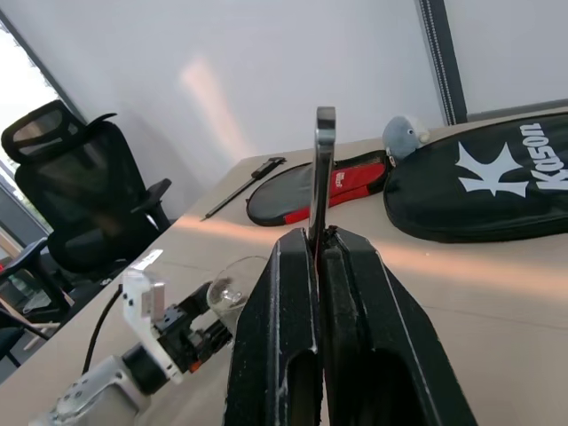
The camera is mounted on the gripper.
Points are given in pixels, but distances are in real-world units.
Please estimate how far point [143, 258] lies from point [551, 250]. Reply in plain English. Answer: They're about 720 mm apart.
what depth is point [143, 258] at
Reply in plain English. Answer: Its depth is about 769 mm.
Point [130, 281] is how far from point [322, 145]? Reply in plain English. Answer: Estimated: 299 mm.
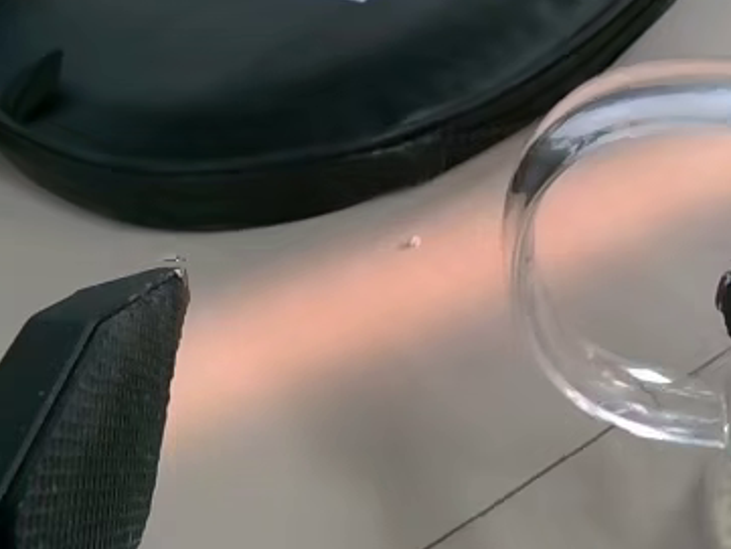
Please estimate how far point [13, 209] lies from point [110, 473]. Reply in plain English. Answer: They're about 188 mm apart.
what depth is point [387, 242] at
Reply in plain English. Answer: Its depth is about 213 mm.
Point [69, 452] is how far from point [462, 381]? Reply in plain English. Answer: Estimated: 119 mm.
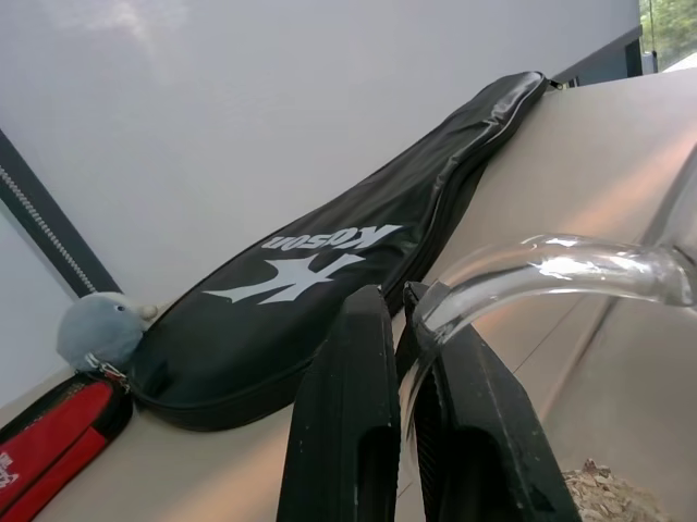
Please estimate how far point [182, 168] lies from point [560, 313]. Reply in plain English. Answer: They're about 601 mm apart.
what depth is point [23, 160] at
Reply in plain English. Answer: Its depth is about 561 mm.
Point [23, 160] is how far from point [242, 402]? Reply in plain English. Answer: Estimated: 529 mm.
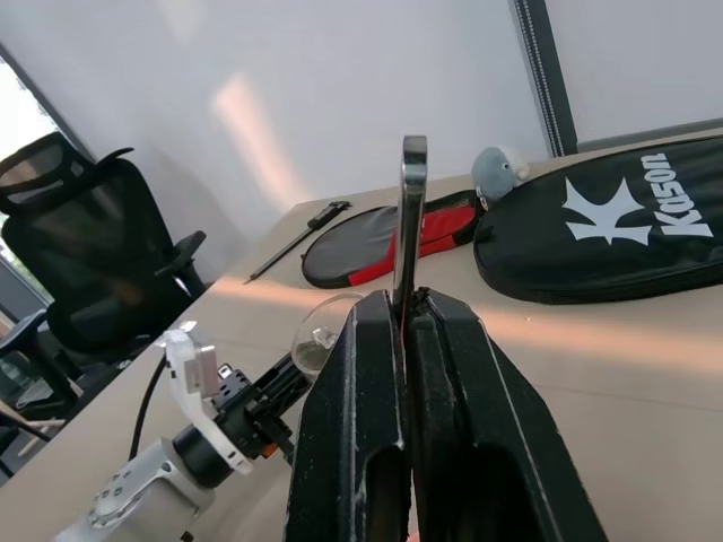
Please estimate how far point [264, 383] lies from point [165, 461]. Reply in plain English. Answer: They're about 84 mm apart.
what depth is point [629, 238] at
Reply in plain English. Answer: Its depth is about 385 mm.
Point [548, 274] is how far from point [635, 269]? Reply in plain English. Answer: Estimated: 70 mm.
